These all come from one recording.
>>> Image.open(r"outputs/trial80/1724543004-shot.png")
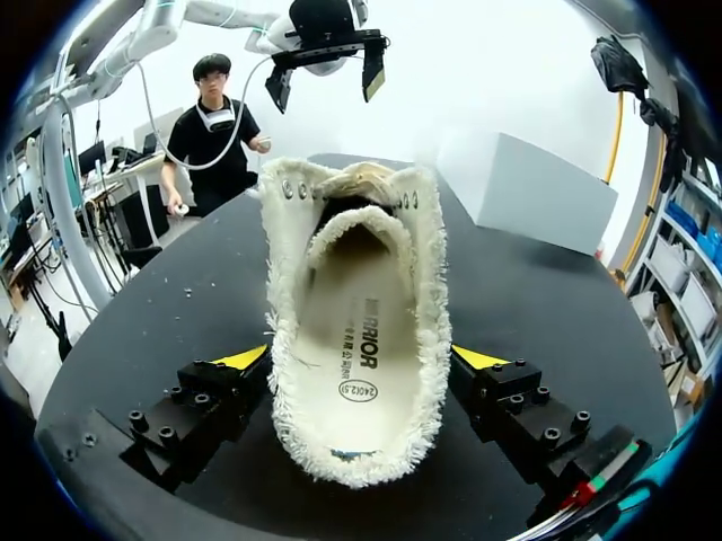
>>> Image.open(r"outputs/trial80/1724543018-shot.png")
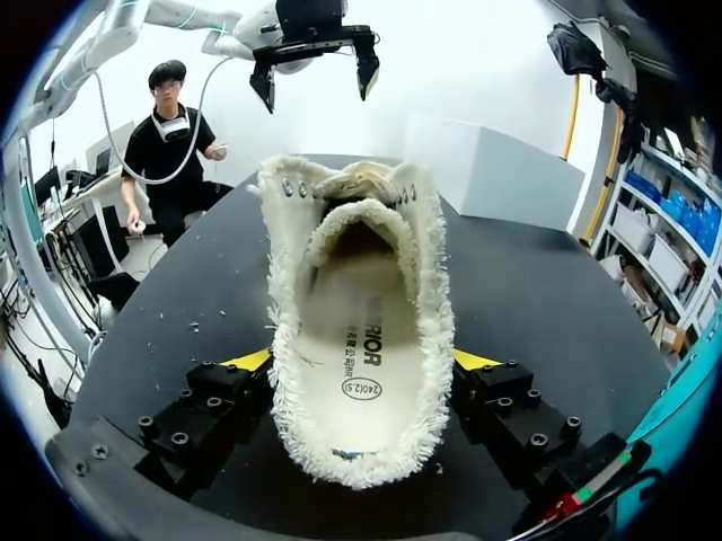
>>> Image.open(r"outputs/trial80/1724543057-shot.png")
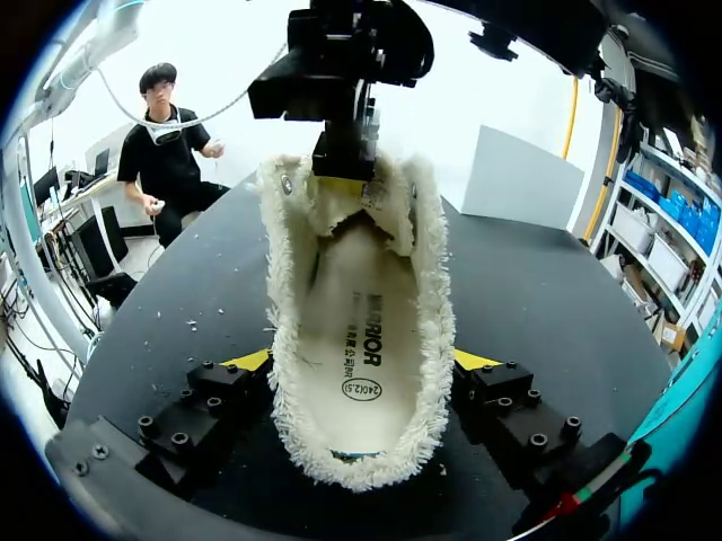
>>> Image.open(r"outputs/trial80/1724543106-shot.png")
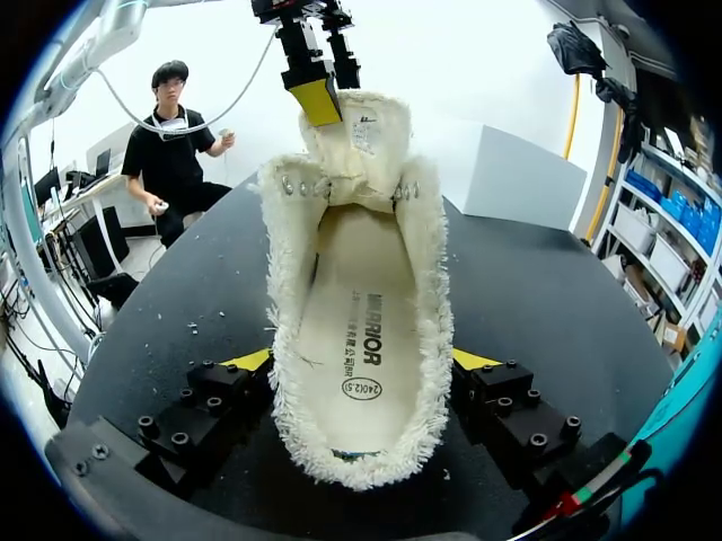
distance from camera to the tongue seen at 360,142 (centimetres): 15.8
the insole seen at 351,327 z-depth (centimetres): 12.3
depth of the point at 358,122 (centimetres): 15.0
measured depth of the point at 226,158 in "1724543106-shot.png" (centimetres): 141.9
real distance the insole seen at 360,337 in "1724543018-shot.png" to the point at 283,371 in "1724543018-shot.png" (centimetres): 4.5
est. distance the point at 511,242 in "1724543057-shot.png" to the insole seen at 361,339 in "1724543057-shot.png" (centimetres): 26.6
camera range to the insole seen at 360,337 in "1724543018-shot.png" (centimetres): 11.4
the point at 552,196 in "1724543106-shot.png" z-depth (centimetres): 31.4
